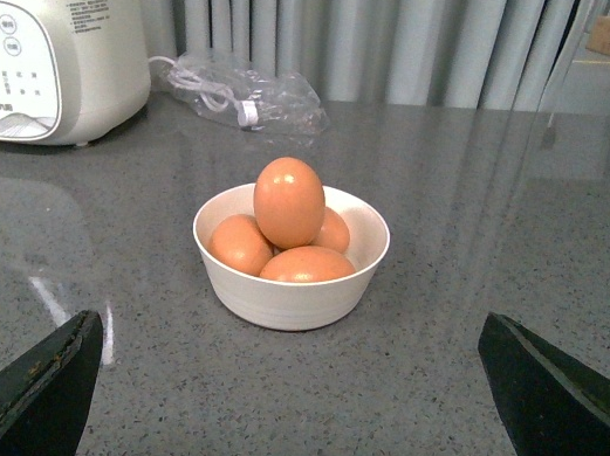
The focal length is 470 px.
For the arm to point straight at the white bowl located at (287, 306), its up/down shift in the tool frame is 96 mm down.
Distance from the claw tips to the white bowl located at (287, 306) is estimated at 154 mm.
